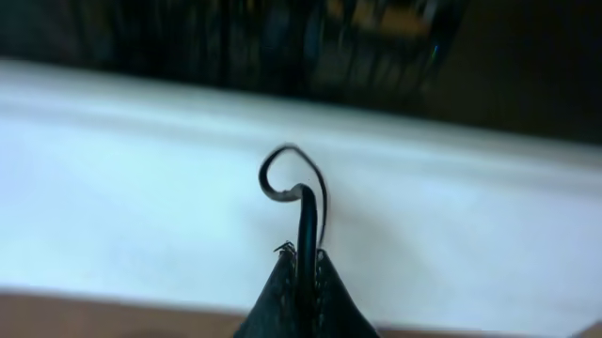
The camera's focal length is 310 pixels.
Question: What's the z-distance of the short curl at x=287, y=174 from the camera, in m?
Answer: 0.325 m.

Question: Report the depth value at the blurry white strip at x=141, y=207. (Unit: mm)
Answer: 364 mm.

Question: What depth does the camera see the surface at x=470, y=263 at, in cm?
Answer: 43.0 cm.

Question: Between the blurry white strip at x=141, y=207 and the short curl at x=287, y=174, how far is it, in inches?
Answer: 7.3 in.

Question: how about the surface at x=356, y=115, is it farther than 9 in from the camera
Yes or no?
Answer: Yes.

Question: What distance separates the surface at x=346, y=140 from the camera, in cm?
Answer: 30.1 cm.

